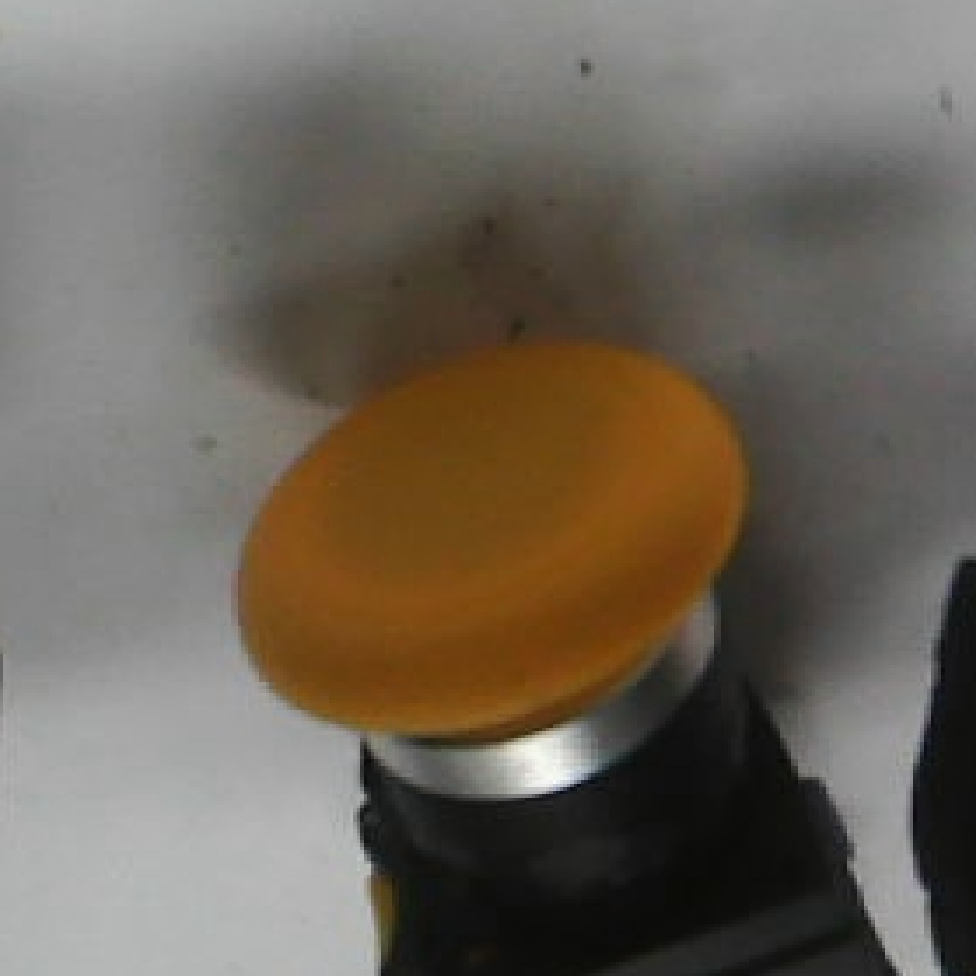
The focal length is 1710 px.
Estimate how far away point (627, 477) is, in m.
0.120
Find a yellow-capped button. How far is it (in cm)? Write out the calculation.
Pixel: (491, 540)
Edge pixels: (246, 645), (740, 447)
Size in the image = √((740 − 246)² + (645 − 447)²) = 532 px
True size ≈ 3.8 cm
Distance from the camera = focal length × true size / size in the image = 1710 × 3.8 / 532 = 12.2 cm
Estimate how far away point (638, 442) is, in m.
0.123
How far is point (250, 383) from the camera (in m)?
0.140
